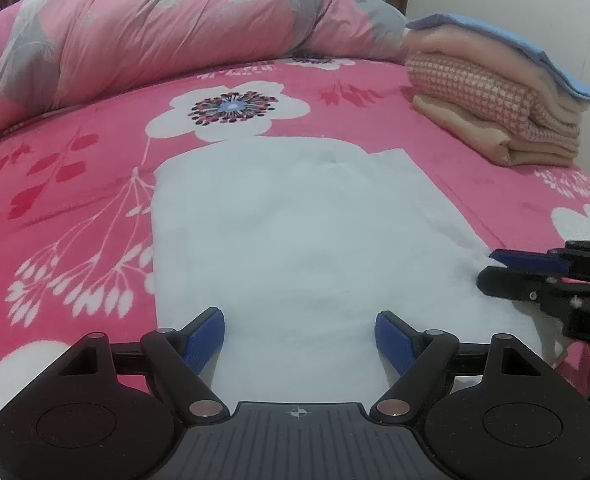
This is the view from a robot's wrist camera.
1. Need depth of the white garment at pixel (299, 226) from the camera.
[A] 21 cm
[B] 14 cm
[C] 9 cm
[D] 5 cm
[A]
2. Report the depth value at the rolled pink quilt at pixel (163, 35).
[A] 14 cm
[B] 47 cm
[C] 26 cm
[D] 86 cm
[B]
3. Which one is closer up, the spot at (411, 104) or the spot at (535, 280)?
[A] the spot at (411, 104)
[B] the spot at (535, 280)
[B]
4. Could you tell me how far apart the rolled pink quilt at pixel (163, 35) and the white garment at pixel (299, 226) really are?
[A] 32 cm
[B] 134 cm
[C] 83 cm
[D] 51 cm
[D]
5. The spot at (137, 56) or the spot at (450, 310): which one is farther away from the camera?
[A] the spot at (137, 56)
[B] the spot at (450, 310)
[A]
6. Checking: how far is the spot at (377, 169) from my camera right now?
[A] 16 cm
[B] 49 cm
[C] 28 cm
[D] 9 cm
[C]
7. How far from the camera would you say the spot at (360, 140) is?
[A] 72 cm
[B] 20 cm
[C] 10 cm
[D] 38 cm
[D]
